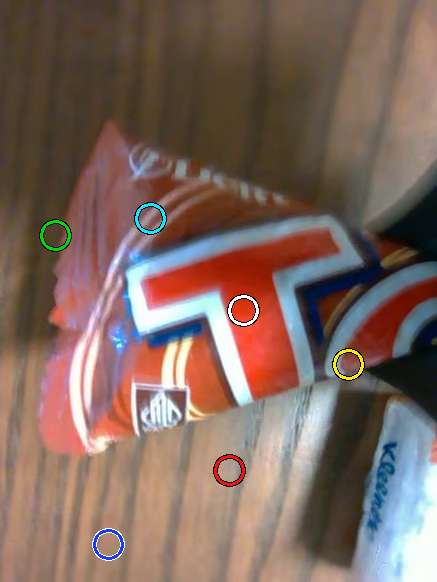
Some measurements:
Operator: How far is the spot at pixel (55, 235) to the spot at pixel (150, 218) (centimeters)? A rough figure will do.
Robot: 4 cm
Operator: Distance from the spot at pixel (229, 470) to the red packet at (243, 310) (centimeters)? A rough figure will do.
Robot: 6 cm
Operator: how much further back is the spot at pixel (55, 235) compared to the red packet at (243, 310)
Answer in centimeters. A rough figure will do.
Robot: 3 cm
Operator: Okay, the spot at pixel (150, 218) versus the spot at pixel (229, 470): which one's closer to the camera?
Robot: the spot at pixel (150, 218)
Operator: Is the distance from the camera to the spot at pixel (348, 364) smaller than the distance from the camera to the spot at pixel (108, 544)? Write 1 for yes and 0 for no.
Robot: 1
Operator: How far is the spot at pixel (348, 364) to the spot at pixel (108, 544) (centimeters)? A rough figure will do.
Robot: 8 cm
